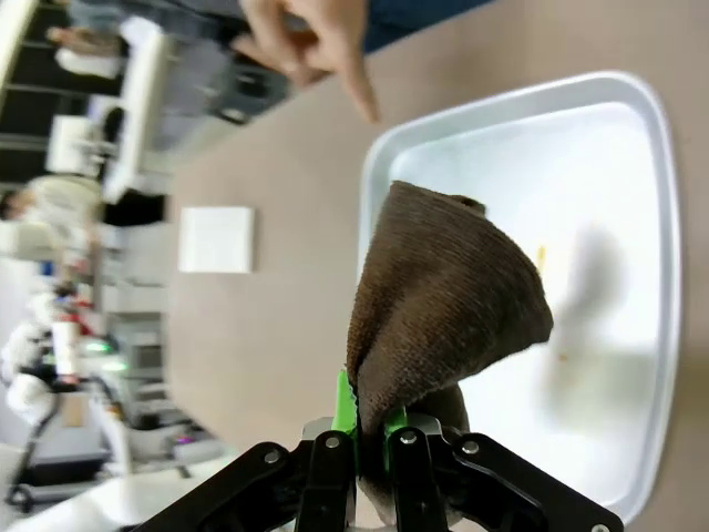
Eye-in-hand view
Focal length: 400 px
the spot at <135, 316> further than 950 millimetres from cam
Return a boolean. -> True
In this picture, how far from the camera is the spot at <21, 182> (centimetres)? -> 410.4 centimetres
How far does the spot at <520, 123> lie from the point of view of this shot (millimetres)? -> 315 millimetres
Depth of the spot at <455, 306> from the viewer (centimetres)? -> 11.5 centimetres
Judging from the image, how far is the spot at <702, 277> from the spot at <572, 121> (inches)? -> 6.3 inches
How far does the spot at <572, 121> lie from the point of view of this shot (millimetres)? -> 279 millimetres
